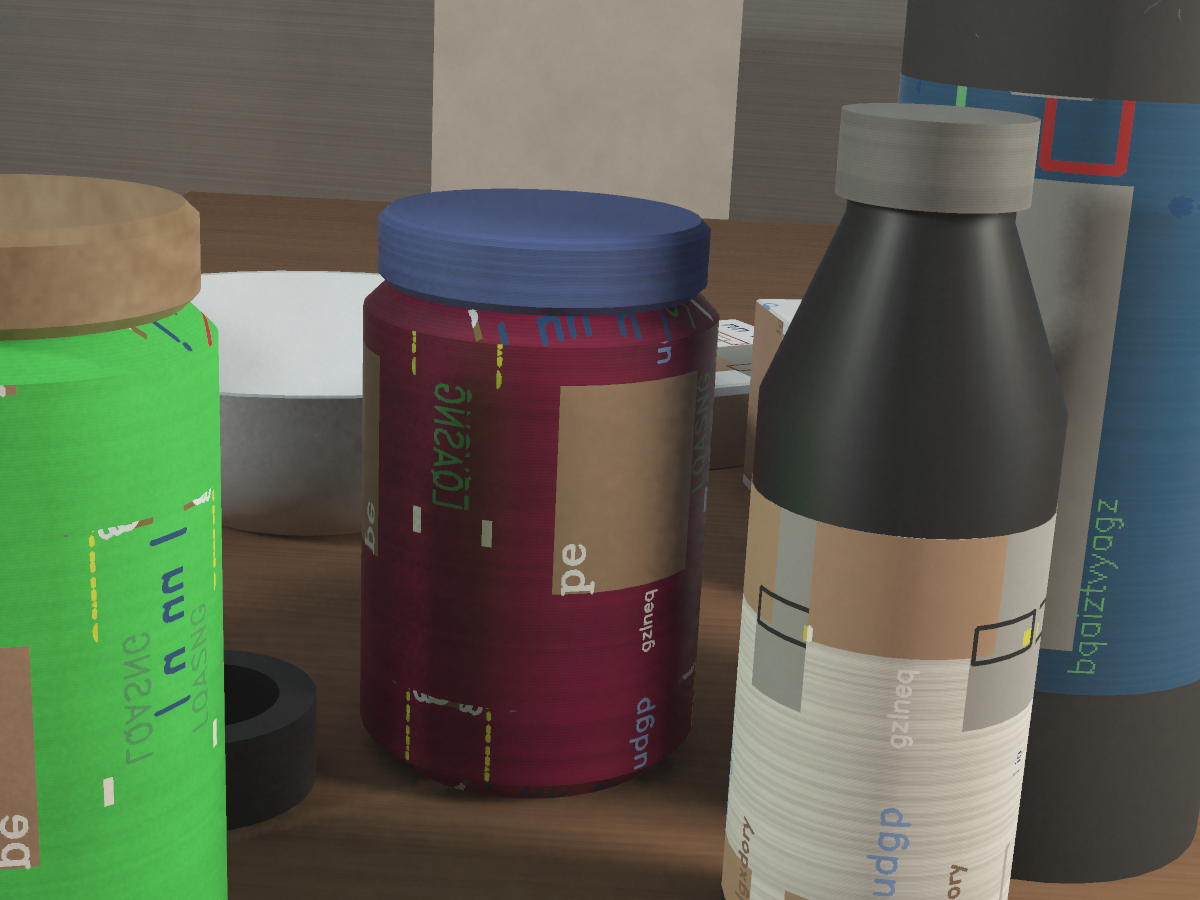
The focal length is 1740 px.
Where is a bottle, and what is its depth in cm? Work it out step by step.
Location: (899, 530)
Edge pixels: (751, 495), (1055, 520)
Span in pixels = √((1055 − 751)² + (520 − 495)²) = 305 px
Actual span ≈ 4.7 cm
Distance = focal length × actual span ÷ span in pixels = 1740 × 4.7 ÷ 305 = 26.8 cm
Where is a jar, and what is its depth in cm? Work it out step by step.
Location: (534, 486)
Edge pixels: (536, 797), (542, 189)
Span in pixels = √((542 − 536)² + (797 − 189)²) = 608 px
Actual span ≈ 12.9 cm
Distance = focal length × actual span ÷ span in pixels = 1740 × 12.9 ÷ 608 = 36.9 cm
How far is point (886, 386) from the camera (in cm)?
25.7
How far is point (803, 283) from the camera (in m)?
0.93
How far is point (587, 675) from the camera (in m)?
0.35
